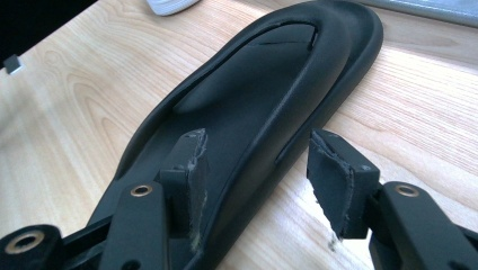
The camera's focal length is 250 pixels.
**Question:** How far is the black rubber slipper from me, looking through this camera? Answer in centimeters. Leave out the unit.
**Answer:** 18.7

